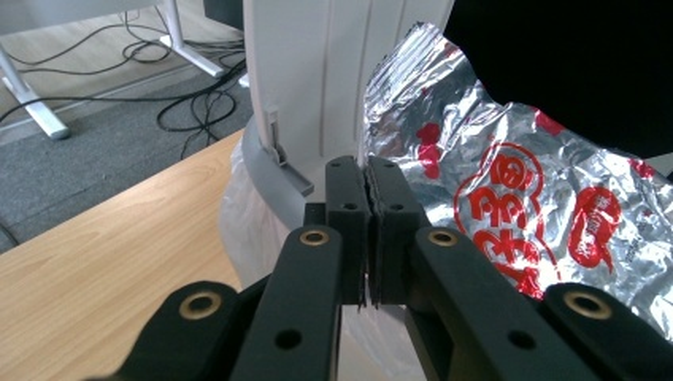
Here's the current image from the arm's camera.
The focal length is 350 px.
Operator: From where the camera is, is pixel (x=323, y=46) the more distant one compared to pixel (x=164, y=61)? Answer yes or no.
Robot: no
Operator: Tell me how far into the scene pixel (x=545, y=305) sits, measured from the camera.
Robot: Depth: 6.0 cm.
Operator: Which is farther from the spot the photo was taken from, pixel (x=153, y=221) or pixel (x=156, y=327)?
Robot: Pixel (x=153, y=221), I'd say.
Operator: How much distance lies between pixel (x=545, y=305) and pixel (x=80, y=124), point to point?
Robot: roughly 177.8 cm
